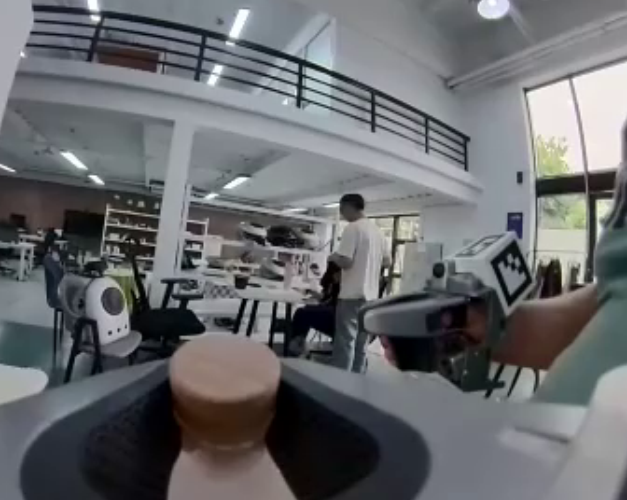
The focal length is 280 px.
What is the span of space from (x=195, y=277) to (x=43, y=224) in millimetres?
4329

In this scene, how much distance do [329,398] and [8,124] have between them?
16.313ft

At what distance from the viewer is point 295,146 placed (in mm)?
3316

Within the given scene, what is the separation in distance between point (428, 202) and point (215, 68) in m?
5.03

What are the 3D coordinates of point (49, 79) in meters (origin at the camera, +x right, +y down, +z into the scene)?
(-2.553, -1.777, 1.695)

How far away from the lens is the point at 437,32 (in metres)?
4.88

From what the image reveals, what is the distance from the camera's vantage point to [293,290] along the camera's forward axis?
3.10 metres

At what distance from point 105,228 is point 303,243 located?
13.581ft

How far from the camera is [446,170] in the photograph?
5.02m

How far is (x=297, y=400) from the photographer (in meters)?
0.09

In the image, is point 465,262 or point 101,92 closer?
point 465,262

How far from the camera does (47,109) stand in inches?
79.97

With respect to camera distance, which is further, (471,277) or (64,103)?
(64,103)

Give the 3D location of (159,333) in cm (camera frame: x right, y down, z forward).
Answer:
(-111.5, 66.4, 187.7)

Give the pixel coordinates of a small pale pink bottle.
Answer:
[230, 497]

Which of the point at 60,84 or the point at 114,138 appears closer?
the point at 60,84

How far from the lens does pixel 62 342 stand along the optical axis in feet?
6.27

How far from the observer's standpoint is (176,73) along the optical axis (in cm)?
267.9
